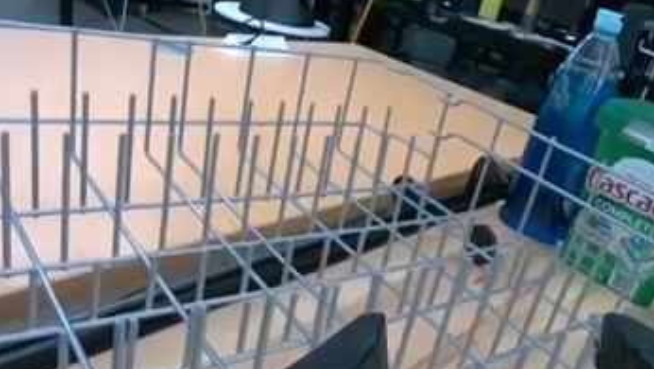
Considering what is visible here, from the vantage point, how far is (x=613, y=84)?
688 mm

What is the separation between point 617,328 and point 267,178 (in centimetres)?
64.1

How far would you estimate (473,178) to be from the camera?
34.68 inches

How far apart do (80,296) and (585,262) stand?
0.528 metres

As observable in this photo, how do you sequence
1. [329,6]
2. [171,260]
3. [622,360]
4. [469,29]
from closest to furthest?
[622,360] < [171,260] < [469,29] < [329,6]

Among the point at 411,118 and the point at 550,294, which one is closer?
the point at 550,294

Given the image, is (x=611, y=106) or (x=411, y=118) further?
(x=411, y=118)

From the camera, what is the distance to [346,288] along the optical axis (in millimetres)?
546

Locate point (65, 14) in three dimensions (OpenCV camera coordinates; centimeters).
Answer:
(-147.9, -96.6, 388.6)

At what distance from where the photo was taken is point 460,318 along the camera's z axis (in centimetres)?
53.6

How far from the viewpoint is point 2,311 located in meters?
0.438

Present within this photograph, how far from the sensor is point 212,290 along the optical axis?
498mm

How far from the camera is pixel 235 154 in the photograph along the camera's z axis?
768 millimetres

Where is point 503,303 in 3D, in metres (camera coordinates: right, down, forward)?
(0.174, 0.117, 0.577)

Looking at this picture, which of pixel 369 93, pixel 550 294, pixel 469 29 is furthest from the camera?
pixel 469 29

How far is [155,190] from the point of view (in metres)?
0.636

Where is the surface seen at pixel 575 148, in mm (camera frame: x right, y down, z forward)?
(292, -43, 692)

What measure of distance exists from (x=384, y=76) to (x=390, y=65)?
201mm

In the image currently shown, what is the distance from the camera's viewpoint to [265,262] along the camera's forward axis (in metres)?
0.548

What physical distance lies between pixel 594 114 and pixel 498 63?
1.815 m

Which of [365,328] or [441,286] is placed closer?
[365,328]

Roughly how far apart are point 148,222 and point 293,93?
58.1cm

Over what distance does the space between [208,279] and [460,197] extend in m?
0.404
